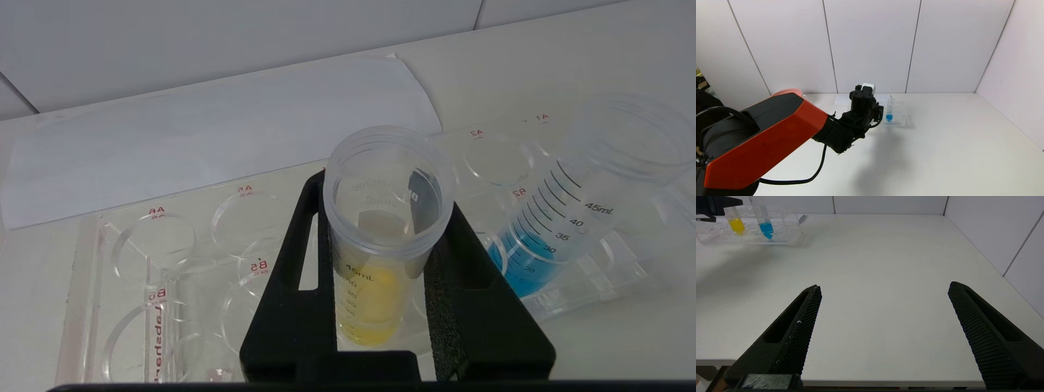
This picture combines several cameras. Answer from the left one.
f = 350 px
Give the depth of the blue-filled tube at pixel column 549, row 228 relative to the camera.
11.6 centimetres or so.
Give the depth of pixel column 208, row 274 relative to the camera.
20.2 centimetres or so.
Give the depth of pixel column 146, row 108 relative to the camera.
27.8 centimetres or so.
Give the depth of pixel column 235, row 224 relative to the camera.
22.1 centimetres or so.
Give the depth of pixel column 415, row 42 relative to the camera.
33.0 centimetres or so.
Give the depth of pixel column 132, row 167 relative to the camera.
24.6 centimetres or so.
